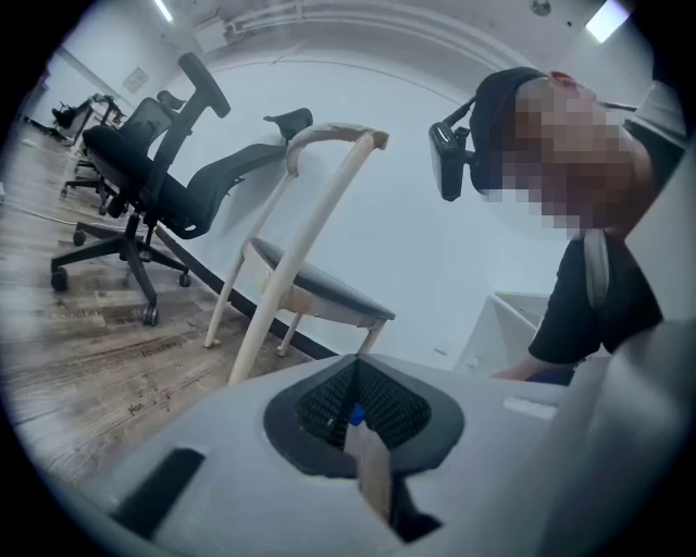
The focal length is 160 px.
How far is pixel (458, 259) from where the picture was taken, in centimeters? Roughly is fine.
That's 79 cm.

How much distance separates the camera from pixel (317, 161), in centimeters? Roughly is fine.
Depth: 84 cm.

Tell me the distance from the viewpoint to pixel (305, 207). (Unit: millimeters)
About 826 mm.

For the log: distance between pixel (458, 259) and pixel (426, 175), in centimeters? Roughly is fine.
Just about 50 cm.

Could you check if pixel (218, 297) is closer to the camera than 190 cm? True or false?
True

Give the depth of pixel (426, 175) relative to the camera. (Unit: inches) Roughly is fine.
Roughly 32 in from the viewpoint.

